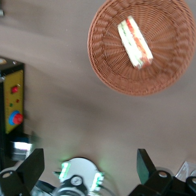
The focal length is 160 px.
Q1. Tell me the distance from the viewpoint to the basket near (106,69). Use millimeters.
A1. 510

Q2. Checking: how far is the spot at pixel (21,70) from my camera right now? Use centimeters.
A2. 59.0

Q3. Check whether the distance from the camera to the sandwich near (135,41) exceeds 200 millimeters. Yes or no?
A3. Yes

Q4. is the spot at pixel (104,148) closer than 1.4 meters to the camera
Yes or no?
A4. Yes

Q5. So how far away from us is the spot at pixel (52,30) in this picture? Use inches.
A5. 20.7

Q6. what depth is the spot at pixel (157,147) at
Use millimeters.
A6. 618

